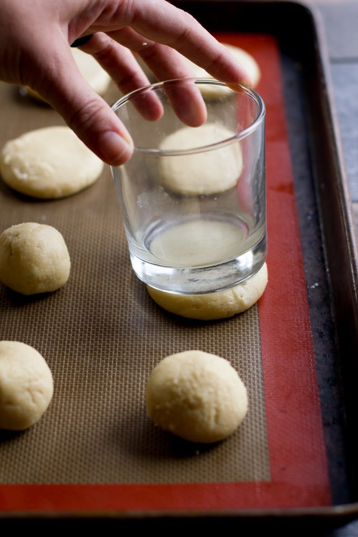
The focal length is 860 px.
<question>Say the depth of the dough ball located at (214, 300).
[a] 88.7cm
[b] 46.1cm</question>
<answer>[b]</answer>
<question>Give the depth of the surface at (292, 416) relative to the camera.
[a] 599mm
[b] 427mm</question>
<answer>[b]</answer>
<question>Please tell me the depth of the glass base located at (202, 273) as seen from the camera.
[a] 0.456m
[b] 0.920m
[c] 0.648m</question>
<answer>[a]</answer>
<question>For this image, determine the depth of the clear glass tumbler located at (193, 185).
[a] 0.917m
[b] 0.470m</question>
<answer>[b]</answer>
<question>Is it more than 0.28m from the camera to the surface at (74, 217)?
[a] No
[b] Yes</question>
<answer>[b]</answer>
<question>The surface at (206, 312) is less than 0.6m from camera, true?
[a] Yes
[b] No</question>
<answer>[a]</answer>
